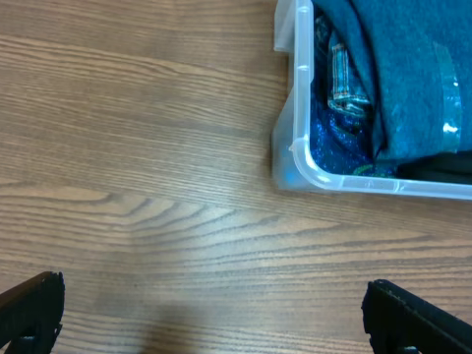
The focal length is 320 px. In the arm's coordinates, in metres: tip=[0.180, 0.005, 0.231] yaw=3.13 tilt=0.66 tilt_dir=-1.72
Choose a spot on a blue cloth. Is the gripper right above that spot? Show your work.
Blue cloth: at (439, 50)
Going straight down, the gripper lands at: (189, 256)
Offset right in the image ≈ 0.192 m
Offset up in the image ≈ 0.168 m
Image right, in the arm's axes = (cos(yaw), sin(yaw)) = (cos(3.13), sin(3.13)) = (-1.000, 0.012)
Image up, in the arm's axes = (-sin(yaw), cos(yaw)) = (-0.012, -1.000)
Move = offset right · image right + offset up · image up = 0.192 · (-1.000, 0.012) + 0.168 · (-0.012, -1.000) = (-0.194, -0.166) m
Target = tip + move = (0.180, 0.005) + (-0.194, -0.166) = (-0.014, -0.161) m
Distance to move = √((-0.194)² + (-0.166)²) = 0.255 m
Lined up (within 0.02 m)? 0.255 ≥ 0.02, so no
